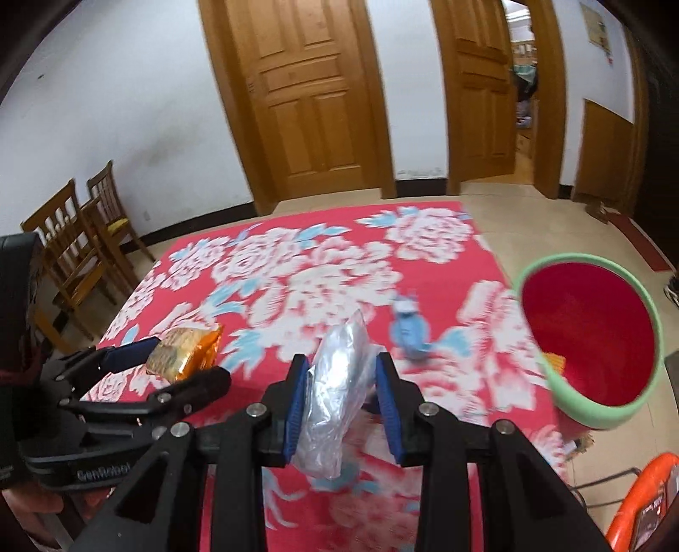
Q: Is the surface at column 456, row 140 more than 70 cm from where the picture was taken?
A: Yes.
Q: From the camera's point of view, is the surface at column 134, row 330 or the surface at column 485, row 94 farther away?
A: The surface at column 485, row 94.
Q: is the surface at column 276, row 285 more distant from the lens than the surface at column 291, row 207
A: No.
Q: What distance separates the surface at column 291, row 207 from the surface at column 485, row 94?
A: 173.7 cm.
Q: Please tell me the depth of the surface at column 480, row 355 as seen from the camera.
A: 18.2 cm.
